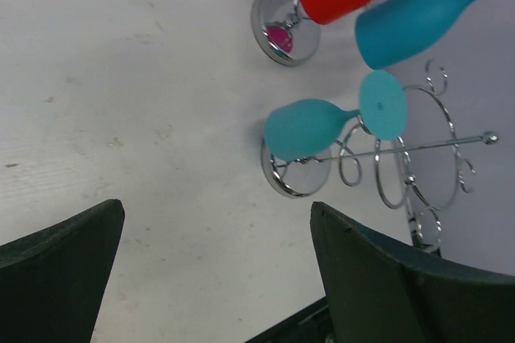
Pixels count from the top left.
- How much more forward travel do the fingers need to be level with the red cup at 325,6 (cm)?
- 29.6 cm.
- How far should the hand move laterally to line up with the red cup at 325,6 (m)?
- Right: 0.115 m.
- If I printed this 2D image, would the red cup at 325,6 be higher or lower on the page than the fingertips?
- Higher.
